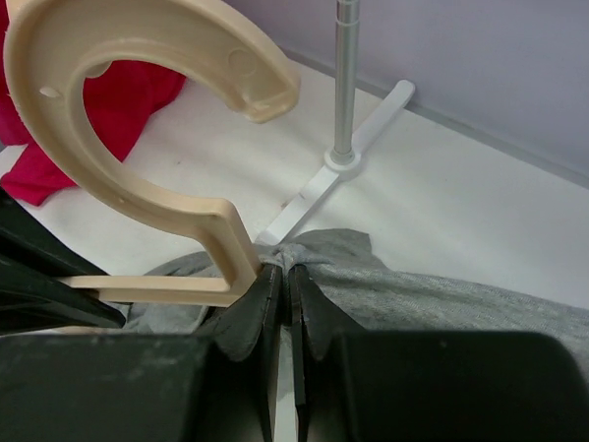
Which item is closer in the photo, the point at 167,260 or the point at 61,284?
the point at 61,284

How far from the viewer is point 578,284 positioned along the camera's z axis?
19.93 inches

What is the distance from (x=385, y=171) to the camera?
59.5 cm

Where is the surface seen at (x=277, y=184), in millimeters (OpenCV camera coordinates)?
(-26, -56, 595)

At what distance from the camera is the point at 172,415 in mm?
36

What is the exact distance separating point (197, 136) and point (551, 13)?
0.509 metres

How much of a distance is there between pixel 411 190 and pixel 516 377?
0.572 meters

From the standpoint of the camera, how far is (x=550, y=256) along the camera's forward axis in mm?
524

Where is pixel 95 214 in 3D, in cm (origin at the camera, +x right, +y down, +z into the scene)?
(-30.6, -1.1, 58.7)

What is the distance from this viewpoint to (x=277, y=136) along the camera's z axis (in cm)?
63.4

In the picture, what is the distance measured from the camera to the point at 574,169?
583mm

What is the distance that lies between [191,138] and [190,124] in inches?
1.18

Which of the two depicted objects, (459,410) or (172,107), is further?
(172,107)

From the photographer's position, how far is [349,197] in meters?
0.578

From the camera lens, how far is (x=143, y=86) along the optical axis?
61.5 centimetres

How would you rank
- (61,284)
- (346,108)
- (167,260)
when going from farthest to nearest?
(167,260), (346,108), (61,284)

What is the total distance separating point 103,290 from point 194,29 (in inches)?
5.88

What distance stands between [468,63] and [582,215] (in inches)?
10.52

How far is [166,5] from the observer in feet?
0.263

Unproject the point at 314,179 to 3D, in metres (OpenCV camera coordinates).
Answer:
(0.029, -0.061, 0.573)

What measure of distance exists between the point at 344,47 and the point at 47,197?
51.1 centimetres

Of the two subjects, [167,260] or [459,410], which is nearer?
[459,410]

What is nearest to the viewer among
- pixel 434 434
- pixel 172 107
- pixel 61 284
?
pixel 434 434
